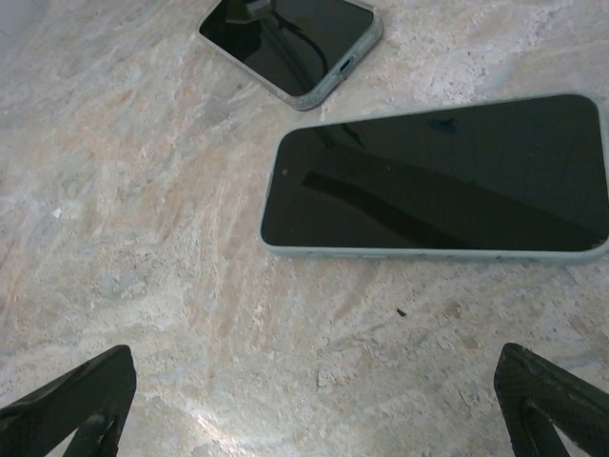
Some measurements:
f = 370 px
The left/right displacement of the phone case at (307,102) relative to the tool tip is 0.4 centimetres left.
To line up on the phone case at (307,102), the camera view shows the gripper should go up.
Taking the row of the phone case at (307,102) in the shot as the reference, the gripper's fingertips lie below it.
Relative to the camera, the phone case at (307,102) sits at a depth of 21.9 centimetres.
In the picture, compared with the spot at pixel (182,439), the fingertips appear higher.
